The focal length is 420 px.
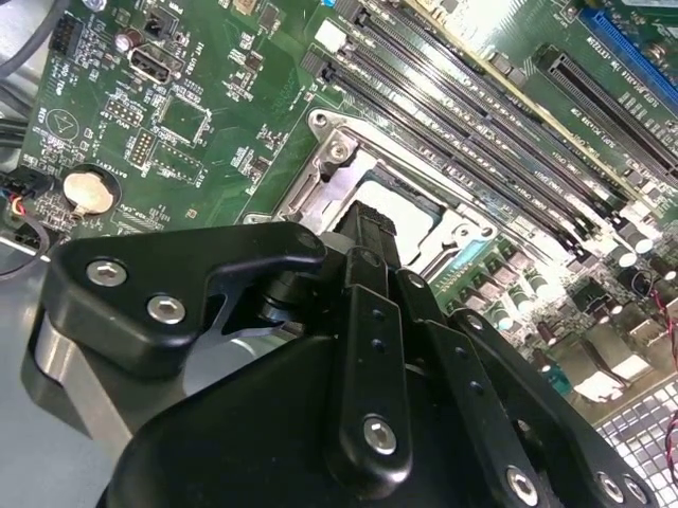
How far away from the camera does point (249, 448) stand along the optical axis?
0.061 metres

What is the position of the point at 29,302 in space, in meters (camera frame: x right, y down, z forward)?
(-0.130, 0.022, 0.175)

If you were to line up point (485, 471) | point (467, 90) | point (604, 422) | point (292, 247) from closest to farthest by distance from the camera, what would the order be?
point (485, 471) < point (292, 247) < point (467, 90) < point (604, 422)

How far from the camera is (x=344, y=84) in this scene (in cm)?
16.1

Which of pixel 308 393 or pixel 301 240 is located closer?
pixel 308 393

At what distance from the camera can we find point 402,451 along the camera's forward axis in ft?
0.211

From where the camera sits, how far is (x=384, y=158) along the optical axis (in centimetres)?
17.7

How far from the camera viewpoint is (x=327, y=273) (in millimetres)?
119

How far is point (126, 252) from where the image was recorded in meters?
0.079

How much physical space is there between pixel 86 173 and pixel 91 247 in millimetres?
118

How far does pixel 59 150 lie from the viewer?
0.570 ft

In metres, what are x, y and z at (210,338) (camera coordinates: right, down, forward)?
(-0.030, 0.021, 0.099)

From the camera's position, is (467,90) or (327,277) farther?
(467,90)

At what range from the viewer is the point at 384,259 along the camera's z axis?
0.130 meters

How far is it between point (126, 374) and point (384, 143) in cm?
13.5

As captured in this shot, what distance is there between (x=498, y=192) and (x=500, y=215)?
0.043 feet

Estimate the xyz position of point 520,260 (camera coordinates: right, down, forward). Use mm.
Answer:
(89, 5, 203)

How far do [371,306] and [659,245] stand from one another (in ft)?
0.630

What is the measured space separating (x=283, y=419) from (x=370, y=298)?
3.9 centimetres

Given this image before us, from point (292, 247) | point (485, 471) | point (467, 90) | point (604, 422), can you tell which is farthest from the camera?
point (604, 422)

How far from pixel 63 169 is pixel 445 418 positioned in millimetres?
182

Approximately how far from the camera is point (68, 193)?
0.178 meters

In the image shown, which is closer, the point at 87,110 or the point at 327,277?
the point at 327,277
